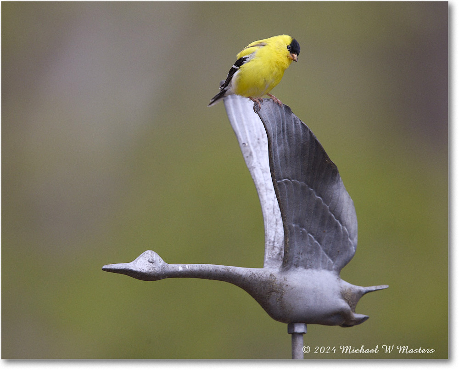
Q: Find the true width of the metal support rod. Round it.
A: 1 centimetre
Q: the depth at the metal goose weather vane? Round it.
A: 73 centimetres
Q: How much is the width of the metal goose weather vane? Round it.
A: 25 centimetres
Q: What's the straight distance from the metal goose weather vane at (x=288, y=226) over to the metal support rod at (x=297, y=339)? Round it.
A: 12 centimetres
